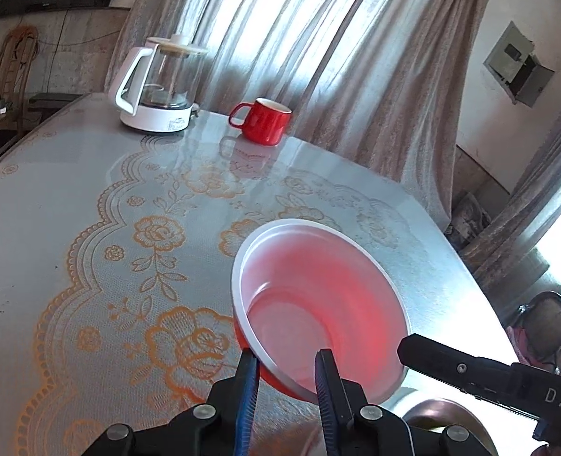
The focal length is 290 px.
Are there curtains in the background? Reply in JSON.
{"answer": "yes"}
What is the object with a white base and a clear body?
A glass kettle
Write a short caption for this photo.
Robot gripper at a pink bowl
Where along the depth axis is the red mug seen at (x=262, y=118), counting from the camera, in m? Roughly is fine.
0.55
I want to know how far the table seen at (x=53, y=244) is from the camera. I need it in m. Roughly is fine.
0.21
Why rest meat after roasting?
Resting lets the juices settle back into the meat, so it stays moist when cut.
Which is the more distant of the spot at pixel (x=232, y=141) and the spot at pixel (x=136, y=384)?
spot at pixel (x=232, y=141)
